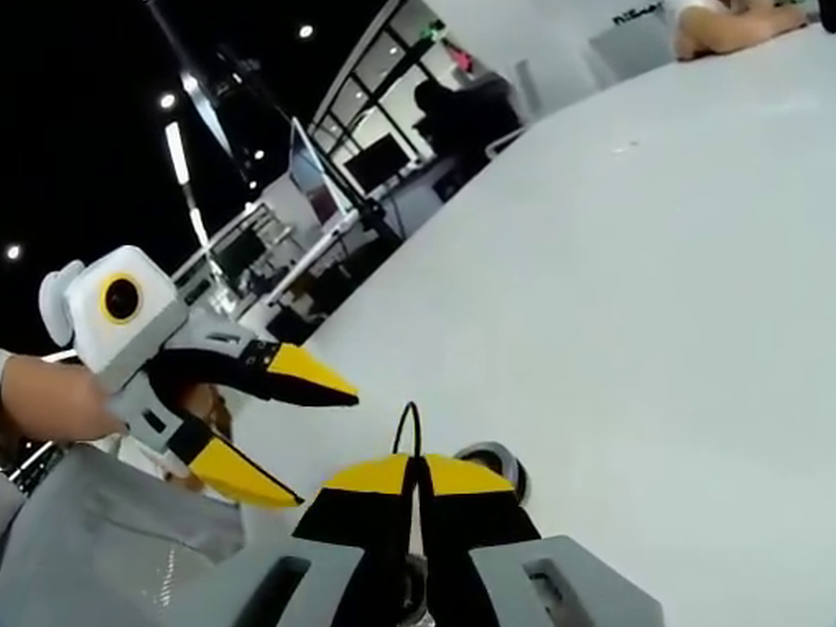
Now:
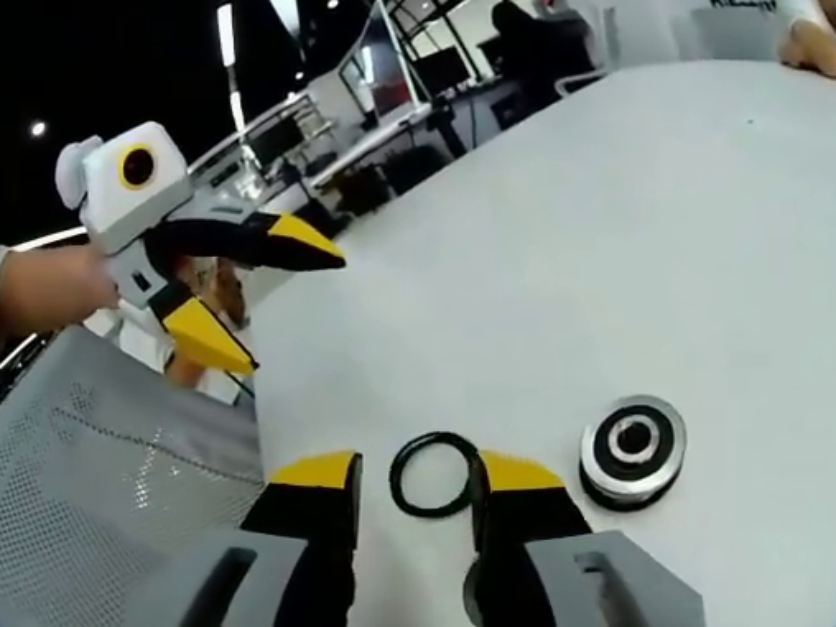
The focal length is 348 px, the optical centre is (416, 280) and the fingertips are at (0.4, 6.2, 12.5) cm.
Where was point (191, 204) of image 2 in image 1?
[186, 330]
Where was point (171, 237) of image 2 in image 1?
[170, 365]
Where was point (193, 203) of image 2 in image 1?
[188, 328]
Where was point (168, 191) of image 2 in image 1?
[160, 320]
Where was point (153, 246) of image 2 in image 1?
[156, 378]
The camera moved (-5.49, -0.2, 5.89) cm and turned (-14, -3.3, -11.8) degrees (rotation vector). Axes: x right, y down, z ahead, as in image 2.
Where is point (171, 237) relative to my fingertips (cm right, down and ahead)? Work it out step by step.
In image 1: (170, 365)
Lens distortion: too large to triangulate
Depth by eye ≈ 18.4 cm
Right of the camera ≈ -15.8 cm
Down from the camera ≈ -2.8 cm
From the fingertips = (right, down, depth) − fingertips = (-15.8, -2.8, 18.4) − (0.4, 6.2, 12.5) = (-16.2, -9.0, 5.9) cm
Would closing now pinch that exact spot? no
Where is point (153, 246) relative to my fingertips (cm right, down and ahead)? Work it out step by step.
In image 1: (156, 378)
Lens distortion: too large to triangulate
Depth by eye ≈ 17.3 cm
Right of the camera ≈ -16.5 cm
Down from the camera ≈ -2.2 cm
From the fingertips = (right, down, depth) − fingertips = (-16.5, -2.2, 17.3) − (0.4, 6.2, 12.5) = (-16.9, -8.4, 4.8) cm
Would closing now pinch that exact spot? no
